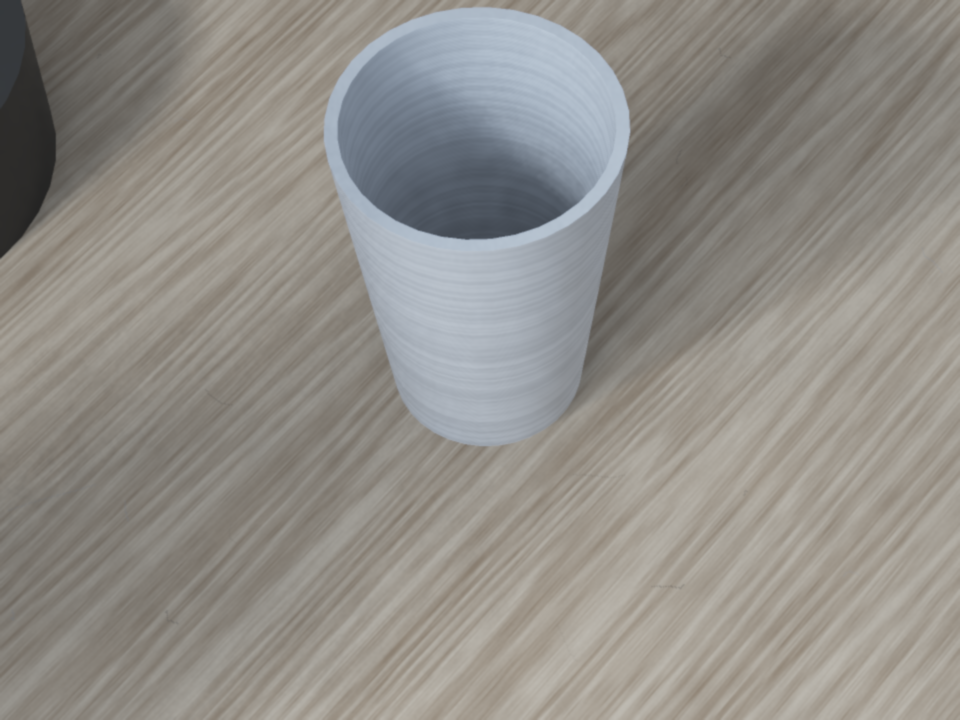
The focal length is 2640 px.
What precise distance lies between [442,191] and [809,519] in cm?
12.0

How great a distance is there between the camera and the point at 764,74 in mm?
719

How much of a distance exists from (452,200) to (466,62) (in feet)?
0.154

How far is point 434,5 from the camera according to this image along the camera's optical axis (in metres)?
0.735

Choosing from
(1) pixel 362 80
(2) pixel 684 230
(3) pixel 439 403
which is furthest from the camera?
(2) pixel 684 230

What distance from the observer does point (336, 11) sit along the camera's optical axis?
0.735 m

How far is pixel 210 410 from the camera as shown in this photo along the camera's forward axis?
0.666m

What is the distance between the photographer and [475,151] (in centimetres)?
63.8

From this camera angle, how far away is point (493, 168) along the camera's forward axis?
643mm

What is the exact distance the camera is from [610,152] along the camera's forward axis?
594 mm

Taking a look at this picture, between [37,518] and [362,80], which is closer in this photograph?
[362,80]

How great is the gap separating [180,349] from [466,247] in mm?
132

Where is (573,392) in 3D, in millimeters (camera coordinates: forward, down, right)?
(661, 8, 23)

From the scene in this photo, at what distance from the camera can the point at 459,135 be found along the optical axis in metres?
0.633

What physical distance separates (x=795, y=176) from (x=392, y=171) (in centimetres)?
12.7

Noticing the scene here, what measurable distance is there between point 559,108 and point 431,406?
0.269 ft

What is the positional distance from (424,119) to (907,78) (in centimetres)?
16.0

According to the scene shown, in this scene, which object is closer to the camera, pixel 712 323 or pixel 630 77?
pixel 712 323

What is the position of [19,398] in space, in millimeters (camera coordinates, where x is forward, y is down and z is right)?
(669, 10, -117)

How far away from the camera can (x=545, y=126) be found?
62.5cm

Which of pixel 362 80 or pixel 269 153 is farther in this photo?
pixel 269 153

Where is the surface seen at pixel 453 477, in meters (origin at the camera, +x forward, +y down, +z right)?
(0.654, 0.029, -0.007)

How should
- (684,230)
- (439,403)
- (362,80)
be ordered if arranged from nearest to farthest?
1. (362,80)
2. (439,403)
3. (684,230)
